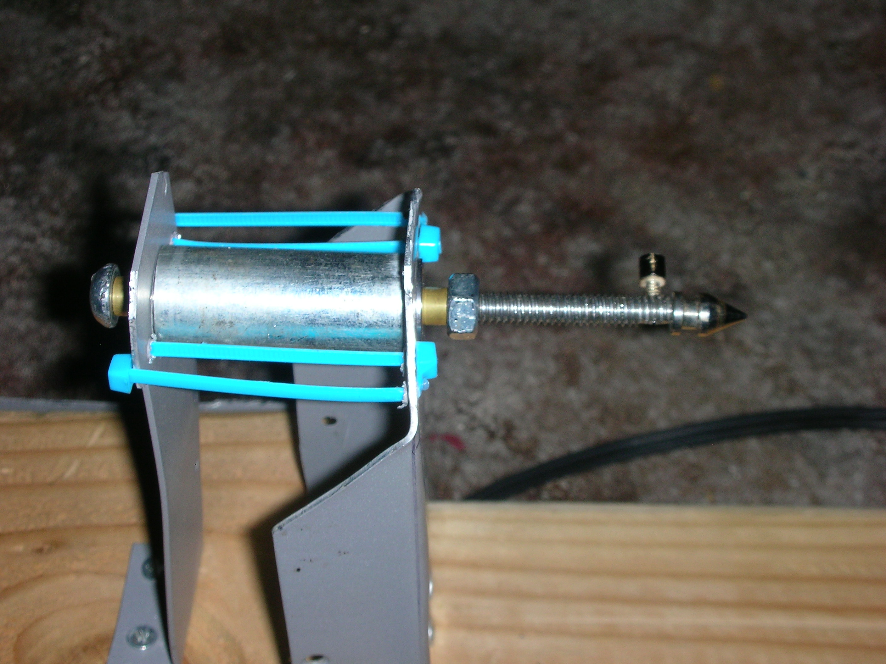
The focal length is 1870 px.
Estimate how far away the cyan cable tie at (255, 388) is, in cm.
31.7
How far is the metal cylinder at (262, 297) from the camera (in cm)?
33.6
